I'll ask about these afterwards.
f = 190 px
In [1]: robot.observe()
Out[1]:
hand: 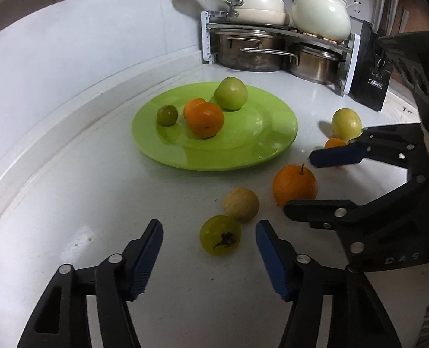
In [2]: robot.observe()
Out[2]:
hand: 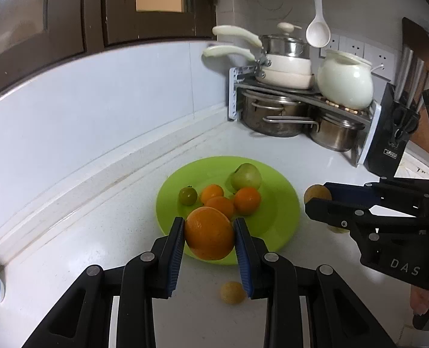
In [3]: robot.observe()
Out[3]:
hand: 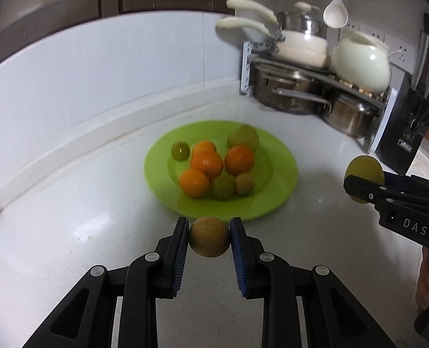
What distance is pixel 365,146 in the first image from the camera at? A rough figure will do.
about 12 cm

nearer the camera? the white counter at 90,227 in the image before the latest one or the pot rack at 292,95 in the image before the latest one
the white counter

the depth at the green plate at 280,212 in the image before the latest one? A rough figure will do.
about 26 cm

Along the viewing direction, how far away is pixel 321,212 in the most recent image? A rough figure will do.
about 22 cm

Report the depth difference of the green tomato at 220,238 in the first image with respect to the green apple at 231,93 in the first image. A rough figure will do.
about -12 cm

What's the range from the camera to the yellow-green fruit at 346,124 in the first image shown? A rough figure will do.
about 20 cm

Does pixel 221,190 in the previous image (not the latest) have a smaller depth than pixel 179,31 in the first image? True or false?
true

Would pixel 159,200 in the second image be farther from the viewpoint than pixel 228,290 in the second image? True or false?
true

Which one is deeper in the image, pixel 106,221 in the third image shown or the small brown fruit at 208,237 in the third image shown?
pixel 106,221 in the third image shown

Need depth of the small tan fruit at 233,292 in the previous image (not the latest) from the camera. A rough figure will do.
about 16 cm

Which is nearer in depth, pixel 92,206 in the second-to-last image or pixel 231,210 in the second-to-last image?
pixel 231,210 in the second-to-last image

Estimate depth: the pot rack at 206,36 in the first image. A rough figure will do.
about 40 cm

